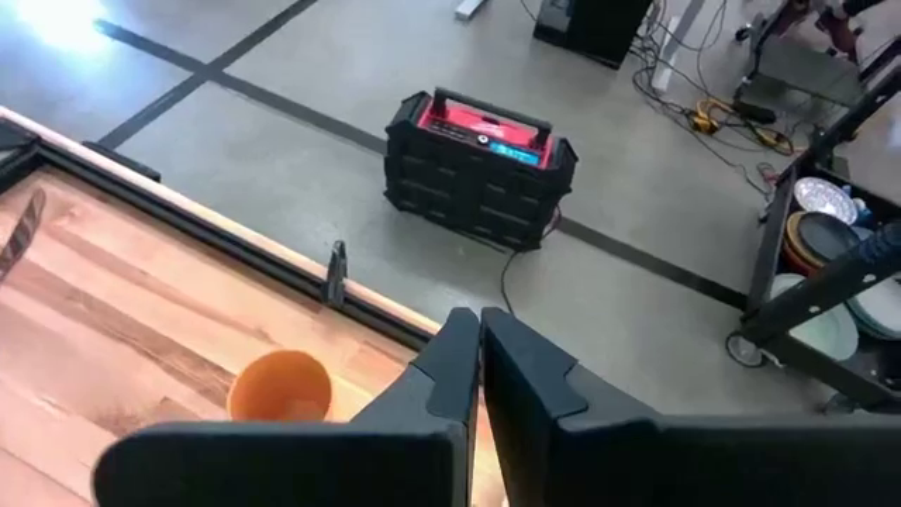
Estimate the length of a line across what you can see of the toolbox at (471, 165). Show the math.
Real size: about 51.7 cm
Edges: (389, 138), (562, 196)
Apparent size = sqrt((562 - 389)^2 + (196 - 138)^2) = 182 px
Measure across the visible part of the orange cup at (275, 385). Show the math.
Real size: about 7.3 cm
Edges: (232, 385), (330, 385)
Apparent size = 330 - 232 = 98 px
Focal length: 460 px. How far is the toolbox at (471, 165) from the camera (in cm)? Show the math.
Distance = focal length * real size / apparent size = 460 * 51.7 / 182 = 130.7 cm
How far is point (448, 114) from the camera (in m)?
1.296
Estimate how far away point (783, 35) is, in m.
2.342
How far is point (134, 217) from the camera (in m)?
0.534
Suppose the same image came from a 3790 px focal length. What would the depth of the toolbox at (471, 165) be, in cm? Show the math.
Distance = focal length * real size / apparent size = 3790 * 51.7 / 182 = 1076.6 cm
